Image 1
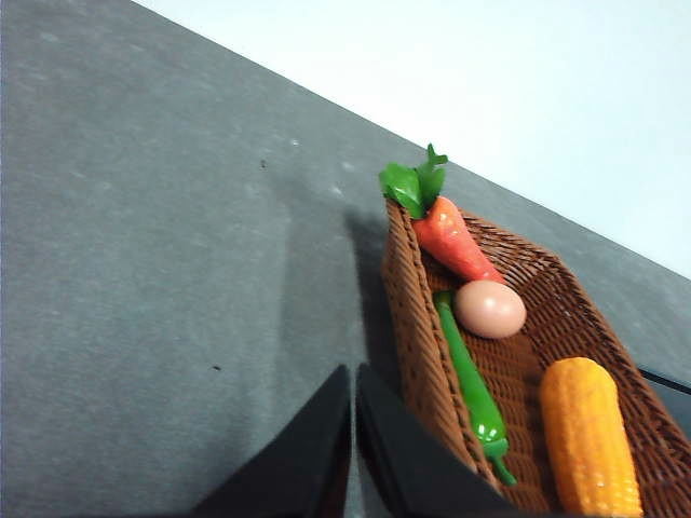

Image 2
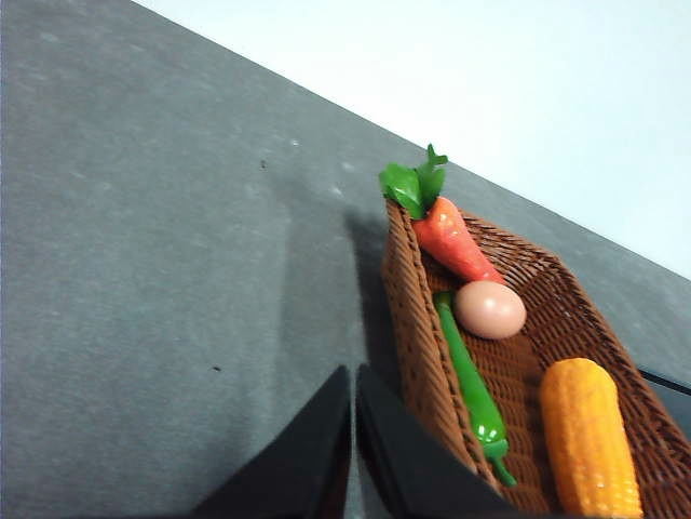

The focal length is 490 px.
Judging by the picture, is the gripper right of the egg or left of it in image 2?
left
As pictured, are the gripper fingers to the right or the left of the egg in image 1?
left
